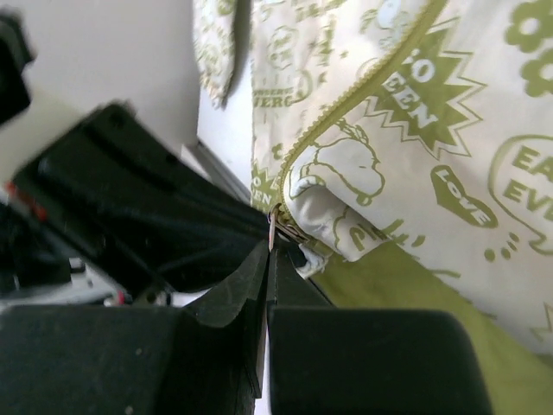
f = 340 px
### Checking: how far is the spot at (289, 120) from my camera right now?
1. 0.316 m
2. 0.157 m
1.

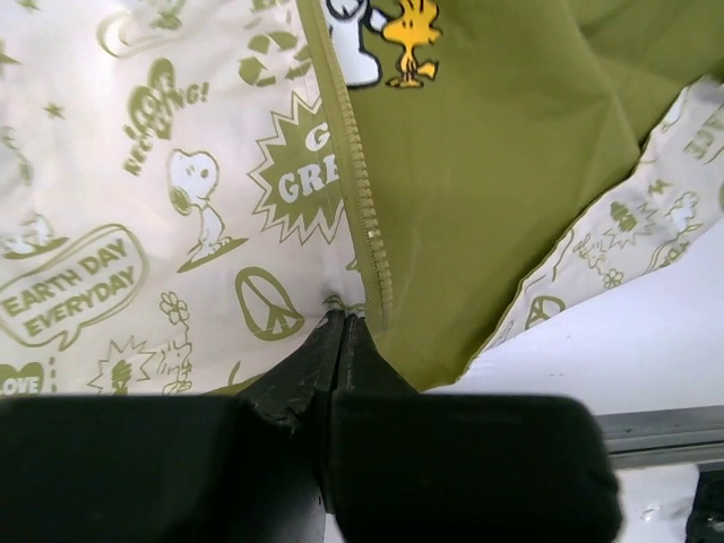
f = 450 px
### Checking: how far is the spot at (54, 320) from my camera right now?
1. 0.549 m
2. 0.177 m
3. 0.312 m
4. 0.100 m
2.

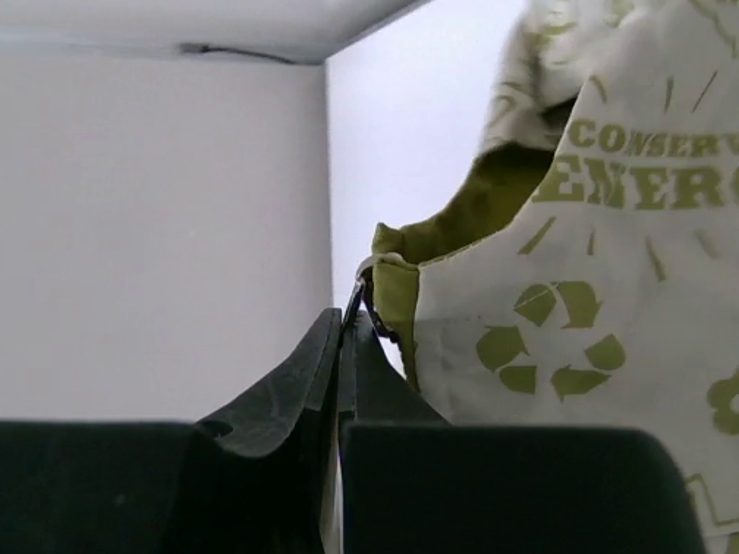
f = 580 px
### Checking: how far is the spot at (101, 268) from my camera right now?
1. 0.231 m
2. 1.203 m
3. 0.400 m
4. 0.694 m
4.

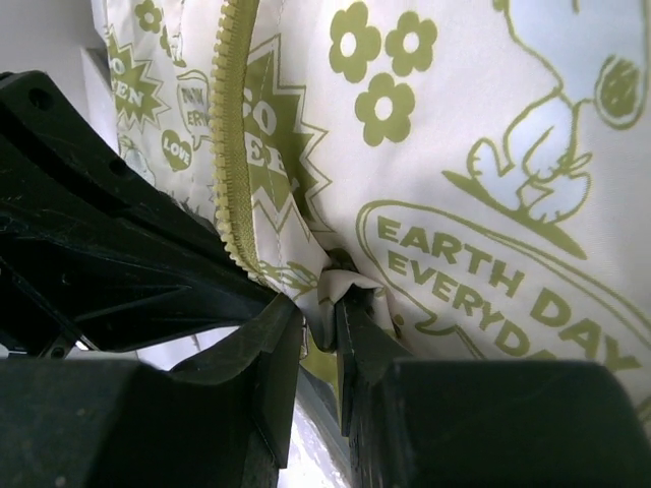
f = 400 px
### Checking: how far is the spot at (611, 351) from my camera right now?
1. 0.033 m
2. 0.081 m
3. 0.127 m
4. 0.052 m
2.

